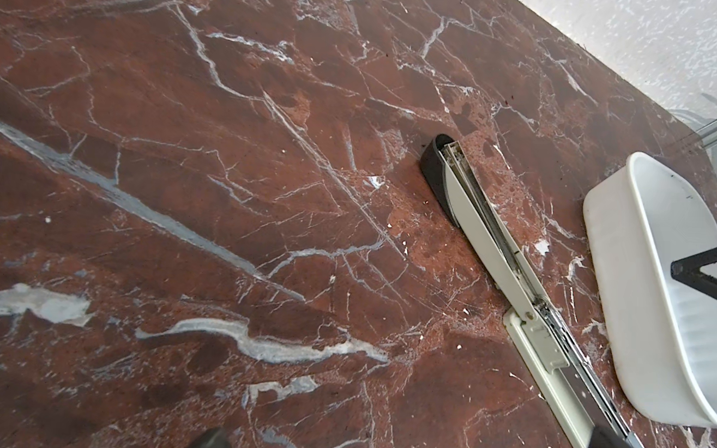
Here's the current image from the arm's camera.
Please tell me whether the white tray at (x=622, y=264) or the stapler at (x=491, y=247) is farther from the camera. The white tray
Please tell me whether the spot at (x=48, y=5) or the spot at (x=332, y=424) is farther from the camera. The spot at (x=48, y=5)
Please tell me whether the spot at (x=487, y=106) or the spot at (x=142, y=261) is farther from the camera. The spot at (x=487, y=106)
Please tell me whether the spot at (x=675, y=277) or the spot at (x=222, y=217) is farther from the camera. The spot at (x=675, y=277)
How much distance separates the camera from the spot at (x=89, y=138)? 20.4 centimeters
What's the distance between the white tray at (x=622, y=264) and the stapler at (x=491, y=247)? 15.1 centimeters
